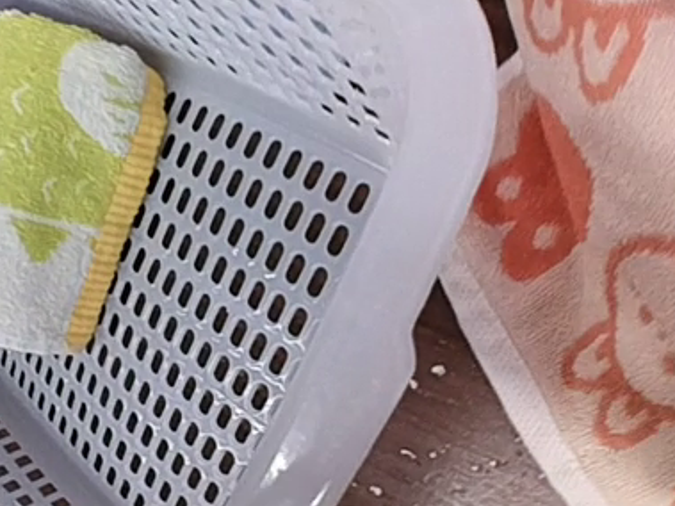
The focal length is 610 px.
Out of point x=168, y=239 and point x=615, y=273, the one further from the camera is point x=168, y=239.
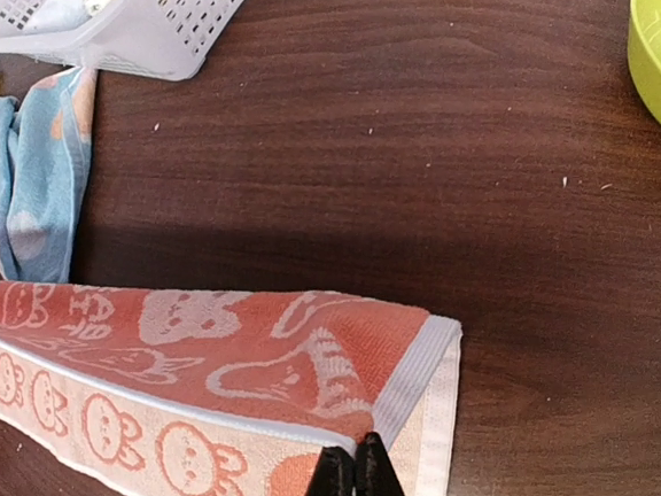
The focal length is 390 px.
Out of point x=110, y=8 and point x=246, y=56, the one further from the camera is point x=246, y=56.
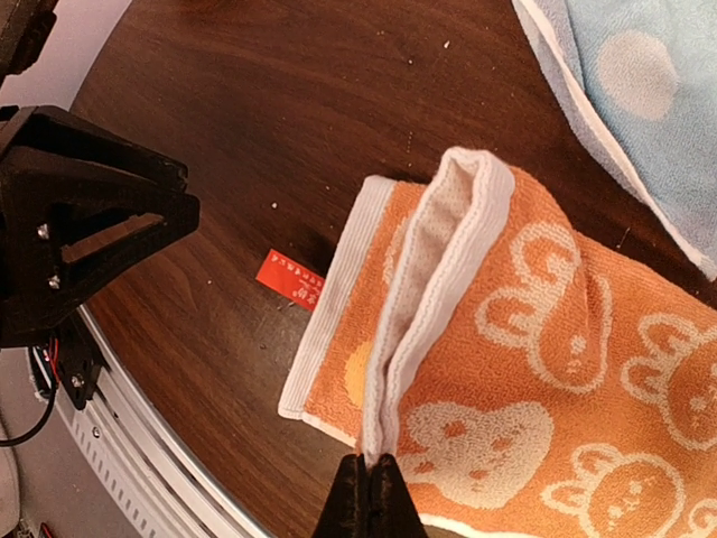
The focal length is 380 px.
Out of point x=616, y=303 and point x=160, y=390, the one further from the camera is point x=160, y=390.
